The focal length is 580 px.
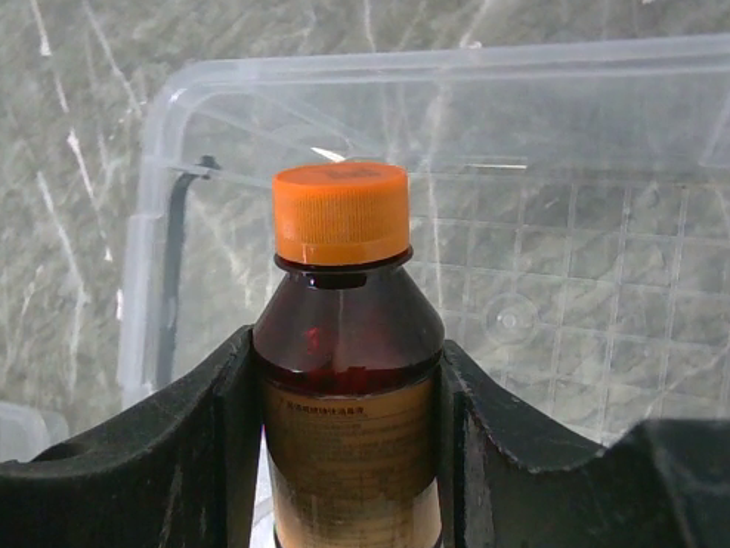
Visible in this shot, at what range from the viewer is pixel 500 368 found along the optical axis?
0.27 m

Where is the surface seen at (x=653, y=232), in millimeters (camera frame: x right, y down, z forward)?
(122, -17, 242)

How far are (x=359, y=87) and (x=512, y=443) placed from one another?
137mm

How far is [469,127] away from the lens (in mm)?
276

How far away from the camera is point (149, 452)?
2.95 inches

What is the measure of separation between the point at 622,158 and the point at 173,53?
0.871ft

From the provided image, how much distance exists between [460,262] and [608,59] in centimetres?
14.5

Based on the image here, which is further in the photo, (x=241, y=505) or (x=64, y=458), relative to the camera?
(x=241, y=505)

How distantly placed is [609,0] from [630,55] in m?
0.14

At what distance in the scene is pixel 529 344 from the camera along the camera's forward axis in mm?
264

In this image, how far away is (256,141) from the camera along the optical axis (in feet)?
0.77

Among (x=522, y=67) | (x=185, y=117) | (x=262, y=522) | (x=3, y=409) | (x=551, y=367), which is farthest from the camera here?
(x=3, y=409)

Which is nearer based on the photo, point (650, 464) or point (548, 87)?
point (650, 464)

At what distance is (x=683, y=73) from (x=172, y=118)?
156 mm

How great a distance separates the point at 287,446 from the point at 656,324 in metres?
0.18

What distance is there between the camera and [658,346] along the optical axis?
0.24 m

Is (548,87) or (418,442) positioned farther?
(548,87)

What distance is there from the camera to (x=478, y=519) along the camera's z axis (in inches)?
3.54

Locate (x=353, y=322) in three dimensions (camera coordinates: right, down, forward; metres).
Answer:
(-0.002, 0.010, 0.119)

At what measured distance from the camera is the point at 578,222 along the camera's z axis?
0.26 meters

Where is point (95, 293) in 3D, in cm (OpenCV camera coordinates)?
(-17.7, 1.3, 38.4)

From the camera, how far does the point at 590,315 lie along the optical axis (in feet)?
0.83

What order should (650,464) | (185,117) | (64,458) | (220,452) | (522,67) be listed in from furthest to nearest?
(185,117)
(522,67)
(220,452)
(64,458)
(650,464)
